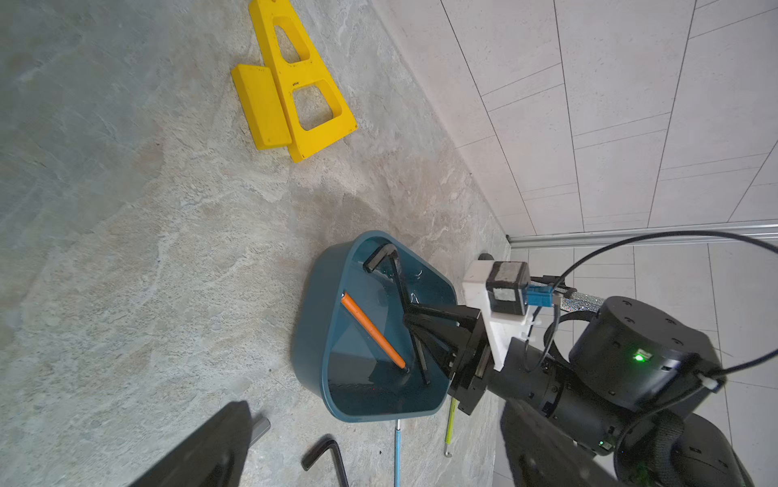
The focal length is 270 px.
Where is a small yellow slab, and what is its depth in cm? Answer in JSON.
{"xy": [255, 85], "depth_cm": 22.4}
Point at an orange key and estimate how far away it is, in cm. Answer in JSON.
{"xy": [355, 310], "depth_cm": 30.7}
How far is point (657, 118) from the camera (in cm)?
44.3
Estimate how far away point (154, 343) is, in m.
0.180
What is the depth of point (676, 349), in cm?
19.3
